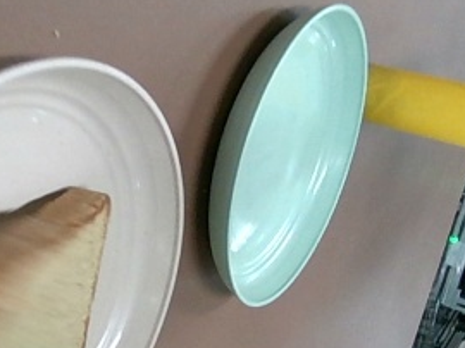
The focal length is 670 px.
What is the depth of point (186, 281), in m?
0.419
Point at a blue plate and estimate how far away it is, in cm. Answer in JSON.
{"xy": [295, 118], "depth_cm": 46.2}
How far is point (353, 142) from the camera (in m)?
0.520
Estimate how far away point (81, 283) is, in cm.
20.5
